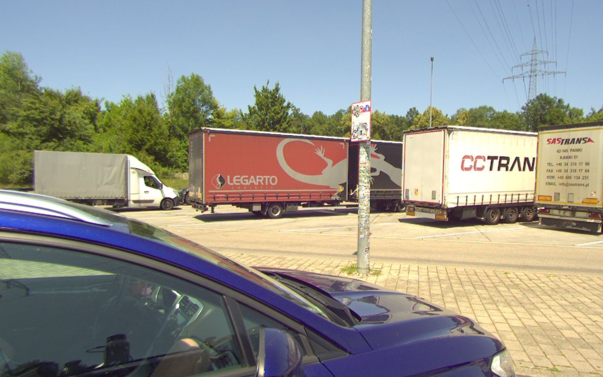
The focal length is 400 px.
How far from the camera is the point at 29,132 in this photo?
36.5m

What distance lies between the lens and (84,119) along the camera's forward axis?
40.7 m

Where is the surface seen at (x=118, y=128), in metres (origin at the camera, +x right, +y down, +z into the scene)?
(-18.05, -5.68, 39.73)

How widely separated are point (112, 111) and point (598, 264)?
1781 inches

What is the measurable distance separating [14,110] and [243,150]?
31.0m

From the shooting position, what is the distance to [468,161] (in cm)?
1641

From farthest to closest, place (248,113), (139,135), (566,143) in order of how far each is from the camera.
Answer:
(248,113)
(139,135)
(566,143)

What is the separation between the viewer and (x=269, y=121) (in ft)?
148

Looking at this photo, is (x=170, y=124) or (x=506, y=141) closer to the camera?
(x=506, y=141)

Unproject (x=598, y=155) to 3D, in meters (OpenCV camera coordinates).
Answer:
(10.55, -1.12, 13.77)

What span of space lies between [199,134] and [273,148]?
3.49 m

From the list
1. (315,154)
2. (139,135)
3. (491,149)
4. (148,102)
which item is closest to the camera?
(491,149)

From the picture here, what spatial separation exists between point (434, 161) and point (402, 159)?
1.82m

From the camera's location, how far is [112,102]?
45.5 metres

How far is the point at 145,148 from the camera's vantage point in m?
37.9

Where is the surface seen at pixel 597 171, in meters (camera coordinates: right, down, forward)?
(10.55, -0.60, 13.81)

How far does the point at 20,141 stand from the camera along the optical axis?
36116 millimetres

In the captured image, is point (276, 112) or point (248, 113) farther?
point (248, 113)

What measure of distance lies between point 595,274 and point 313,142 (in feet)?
48.7

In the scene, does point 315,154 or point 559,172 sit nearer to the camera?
point 559,172

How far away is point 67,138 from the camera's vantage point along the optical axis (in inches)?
1468

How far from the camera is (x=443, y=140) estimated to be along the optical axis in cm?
1567

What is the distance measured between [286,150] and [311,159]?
1403mm
